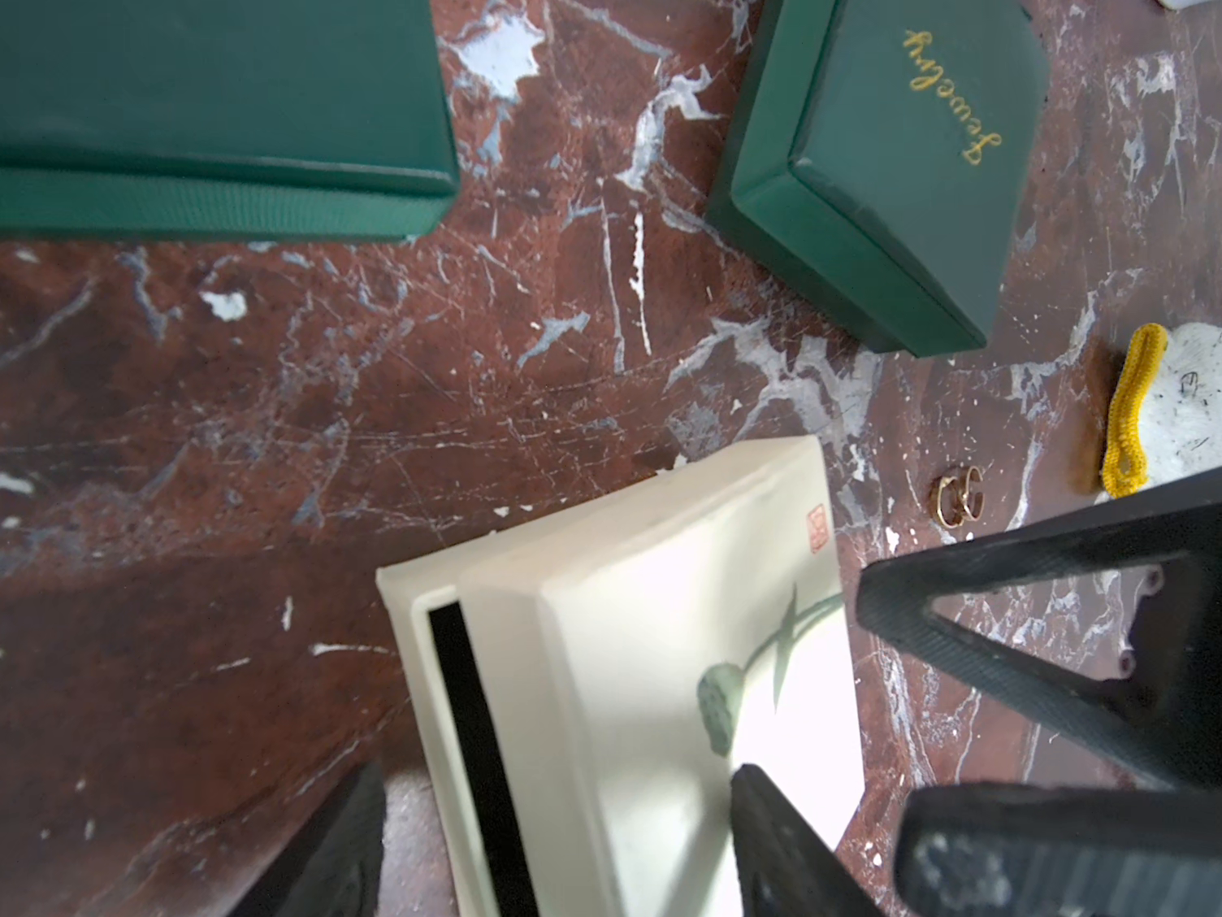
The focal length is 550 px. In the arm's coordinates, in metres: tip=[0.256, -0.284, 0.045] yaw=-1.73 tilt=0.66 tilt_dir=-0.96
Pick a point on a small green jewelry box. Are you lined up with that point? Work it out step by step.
Small green jewelry box: pixel (871, 177)
Spot straight below the gripper: (562, 796)
Error right in the picture ~ 0.077 m
Error up in the picture ~ 0.114 m
Picture right, in the arm's axes = (cos(yaw), sin(yaw)) = (cos(-1.73), sin(-1.73)) = (-0.159, -0.987)
Picture up, in the arm's axes = (-sin(yaw), cos(yaw)) = (0.987, -0.159)
Move = error right * picture right + error up * picture up = 0.077 * (-0.159, -0.987) + 0.114 * (0.987, -0.159) = (0.100, -0.094) m
New position = tip + move = (0.256, -0.284) + (0.100, -0.094) = (0.356, -0.378) m
Length of the move = sqrt(0.100**2 + (-0.094)**2) = 0.137 m
Lined up (within 0.02 m)? 0.137 >= 0.02, so no
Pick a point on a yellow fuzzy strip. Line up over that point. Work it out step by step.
Yellow fuzzy strip: pixel (1126, 472)
Spot straight below the gripper: (562, 796)
Error right in the picture ~ 0.319 m
Error up in the picture ~ 0.050 m
Picture right, in the arm's axes = (cos(yaw), sin(yaw)) = (cos(-1.73), sin(-1.73)) = (-0.159, -0.987)
Picture up, in the arm's axes = (-sin(yaw), cos(yaw)) = (0.987, -0.159)
Move = error right * picture right + error up * picture up = 0.319 * (-0.159, -0.987) + 0.050 * (0.987, -0.159) = (-0.001, -0.323) m
New position = tip + move = (0.256, -0.284) + (-0.001, -0.323) = (0.255, -0.607) m
Length of the move = sqrt((-0.001)**2 + (-0.323)**2) = 0.323 m
Lined up before moving (within 0.02 m)? 0.323 >= 0.02, so no
